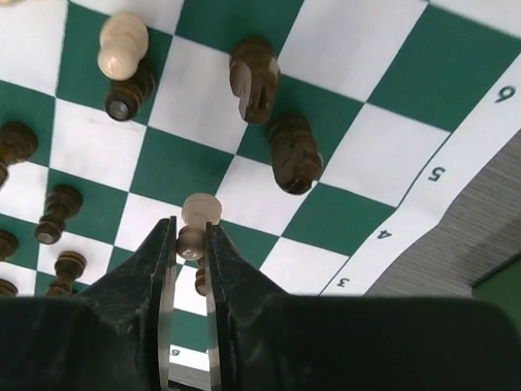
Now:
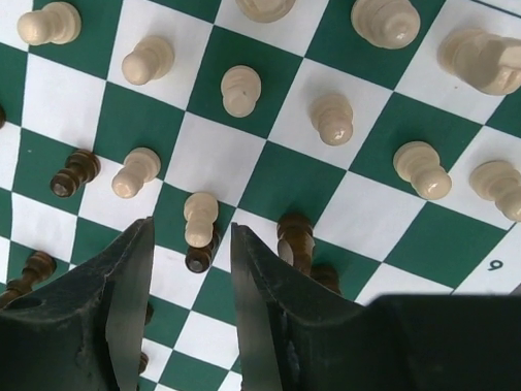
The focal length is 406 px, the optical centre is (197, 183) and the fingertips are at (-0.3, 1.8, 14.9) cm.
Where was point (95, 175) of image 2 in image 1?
out of view
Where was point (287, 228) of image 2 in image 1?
[243, 53]
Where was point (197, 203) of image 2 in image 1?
[117, 24]
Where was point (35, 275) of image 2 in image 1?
out of view
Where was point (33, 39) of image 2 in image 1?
out of view
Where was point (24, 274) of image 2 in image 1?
out of view
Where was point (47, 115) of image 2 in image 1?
out of view
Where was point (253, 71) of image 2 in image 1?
out of view
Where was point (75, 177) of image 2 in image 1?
out of view
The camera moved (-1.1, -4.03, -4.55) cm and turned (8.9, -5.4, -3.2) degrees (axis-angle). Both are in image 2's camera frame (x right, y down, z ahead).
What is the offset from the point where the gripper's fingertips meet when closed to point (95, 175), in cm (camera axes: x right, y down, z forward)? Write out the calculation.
Same point in image 1: out of view, so can't triangulate
Depth by eye ≈ 19.2 cm
Right of the camera = (x − centre x) × depth ÷ focal length = (95 − 197) × 19.2 ÷ 406 = -4.8 cm
Down from the camera = (y − centre y) × depth ÷ focal length = (175 − 183) × 19.2 ÷ 406 = -0.4 cm
Offset = (right, down, depth) − fingertips = (-4.8, -0.4, 19.2) − (-0.3, 1.8, 14.9) = (-4.5, -2.2, 4.3) cm
Between the fingers? no
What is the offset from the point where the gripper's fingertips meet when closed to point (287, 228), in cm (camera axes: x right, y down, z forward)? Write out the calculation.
Same point in image 1: (243, 53)
Lens distortion: small
Corrected for the turn = (243, 53) rotated by (-8.9, 5.4, 3.2) degrees = (285, 122)
Parallax in y = 122 − 228 = -106 px
Pixels from centre = 122 − 183 = -61 px
Depth = (focal length × move down − pixels from centre × move ahead) ÷ parallax = (406 × (-4.03) − (-61) × (-4.55)) ÷ (-106) = (-1636.18 − 277.55) ÷ (-106) = -1913.73 ÷ (-106) = 18.1 cm
Right of the camera = (x − centre x) × depth ÷ focal length = (287 − 197) × 18.1 ÷ 406 = 4.0 cm
Down from the camera = (y − centre y) × depth ÷ focal length = (228 − 183) × 18.1 ÷ 406 = 2.0 cm
Offset = (right, down, depth) − fingertips = (4.0, 2.0, 18.1) − (-0.3, 1.8, 14.9) = (4.3, 0.2, 3.2) cm
Between the fingers? no
